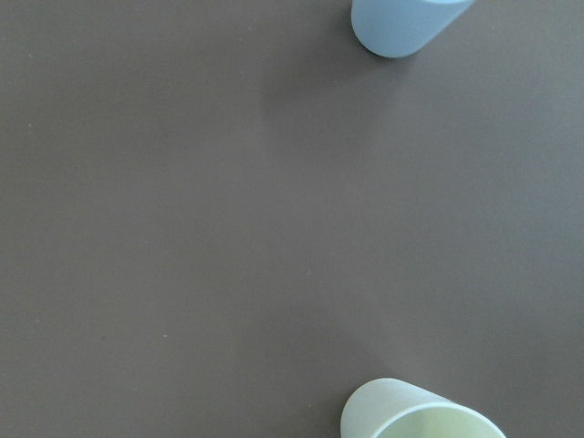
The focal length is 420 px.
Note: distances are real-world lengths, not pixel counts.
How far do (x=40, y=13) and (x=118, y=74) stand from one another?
69 mm

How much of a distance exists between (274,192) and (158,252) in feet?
0.282

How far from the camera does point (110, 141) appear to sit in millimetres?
283

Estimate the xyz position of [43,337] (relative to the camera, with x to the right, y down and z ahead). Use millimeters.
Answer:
(-156, 72, 265)

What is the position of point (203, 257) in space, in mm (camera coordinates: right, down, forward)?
(-58, 24, 279)

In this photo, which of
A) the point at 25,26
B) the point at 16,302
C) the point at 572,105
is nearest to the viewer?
the point at 16,302

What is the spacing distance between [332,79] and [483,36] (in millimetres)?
121

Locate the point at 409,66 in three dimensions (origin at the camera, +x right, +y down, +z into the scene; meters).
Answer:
(0.085, -0.113, 0.307)

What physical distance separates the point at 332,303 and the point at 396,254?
0.055m

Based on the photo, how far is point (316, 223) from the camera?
0.945ft

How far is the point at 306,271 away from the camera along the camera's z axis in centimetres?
28.4

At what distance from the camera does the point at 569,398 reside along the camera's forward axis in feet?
0.946

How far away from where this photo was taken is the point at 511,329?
0.291 meters

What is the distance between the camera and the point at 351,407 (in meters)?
0.260

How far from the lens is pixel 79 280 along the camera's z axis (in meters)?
0.271

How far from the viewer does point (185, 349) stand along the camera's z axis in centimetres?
27.1

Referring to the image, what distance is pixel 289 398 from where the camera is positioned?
273 mm

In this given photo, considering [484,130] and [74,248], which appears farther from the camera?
[484,130]

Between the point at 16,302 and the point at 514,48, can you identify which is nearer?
the point at 16,302

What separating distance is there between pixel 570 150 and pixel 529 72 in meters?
0.065

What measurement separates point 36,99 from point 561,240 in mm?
375

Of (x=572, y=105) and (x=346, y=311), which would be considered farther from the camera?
(x=572, y=105)

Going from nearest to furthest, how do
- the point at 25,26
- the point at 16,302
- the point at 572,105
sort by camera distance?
the point at 16,302, the point at 25,26, the point at 572,105
